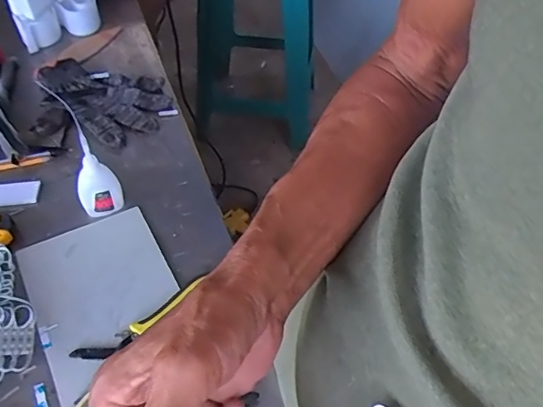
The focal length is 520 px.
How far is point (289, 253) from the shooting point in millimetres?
287

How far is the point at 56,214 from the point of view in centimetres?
60.3

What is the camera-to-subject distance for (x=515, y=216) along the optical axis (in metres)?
0.22

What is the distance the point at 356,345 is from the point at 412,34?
20.9 centimetres

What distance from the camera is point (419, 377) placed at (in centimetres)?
22.7

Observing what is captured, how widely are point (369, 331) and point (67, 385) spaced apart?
12.81 inches

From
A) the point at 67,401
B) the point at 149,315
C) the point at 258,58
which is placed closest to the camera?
the point at 67,401

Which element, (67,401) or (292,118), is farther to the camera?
(292,118)

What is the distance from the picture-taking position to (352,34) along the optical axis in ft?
6.37

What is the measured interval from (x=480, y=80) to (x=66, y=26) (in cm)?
76.1

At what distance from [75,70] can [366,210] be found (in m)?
0.56

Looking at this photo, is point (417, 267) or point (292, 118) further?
point (292, 118)

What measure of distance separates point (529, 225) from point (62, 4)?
788 millimetres

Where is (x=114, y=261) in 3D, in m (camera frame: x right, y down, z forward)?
(-0.170, 0.063, 0.567)

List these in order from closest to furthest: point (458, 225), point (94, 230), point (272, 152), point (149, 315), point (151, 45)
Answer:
point (458, 225)
point (149, 315)
point (94, 230)
point (151, 45)
point (272, 152)

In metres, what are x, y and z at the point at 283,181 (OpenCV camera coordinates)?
(0.008, -0.014, 0.323)

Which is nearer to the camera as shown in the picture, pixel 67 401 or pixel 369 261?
pixel 369 261

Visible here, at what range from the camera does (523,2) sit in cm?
20.7

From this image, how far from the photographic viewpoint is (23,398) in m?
0.47

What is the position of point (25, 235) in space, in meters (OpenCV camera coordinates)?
(-0.269, 0.036, 0.575)

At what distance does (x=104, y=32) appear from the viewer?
836 mm

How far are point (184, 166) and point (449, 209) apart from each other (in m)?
0.45

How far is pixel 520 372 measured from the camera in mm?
223
